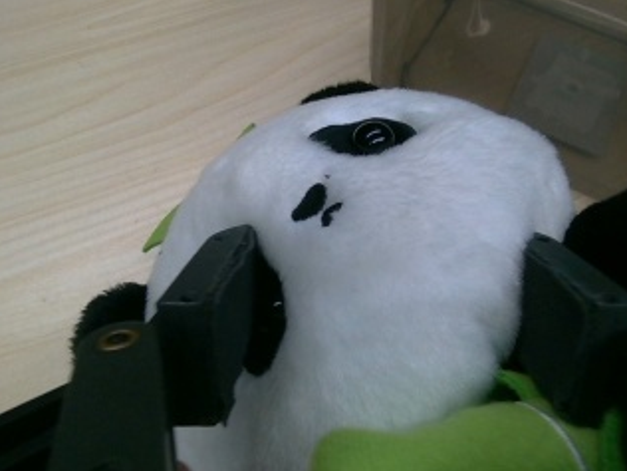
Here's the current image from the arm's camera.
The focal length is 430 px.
* **distance between the panda toy @ column 385, row 287 and the spot at pixel column 122, row 360:** 4.5 cm
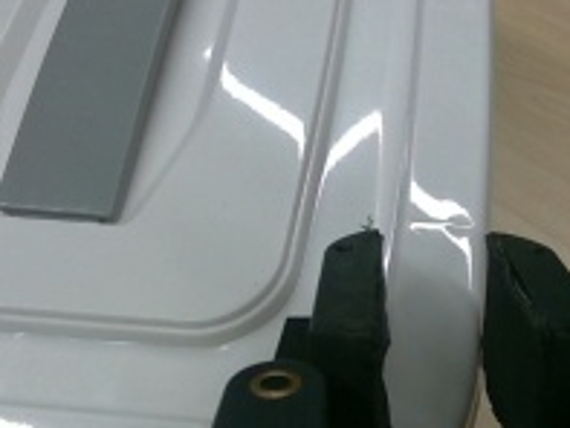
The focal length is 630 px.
* **distance between the lid @ column 131, row 114 and the spot at pixel column 412, row 56:** 5.9 cm
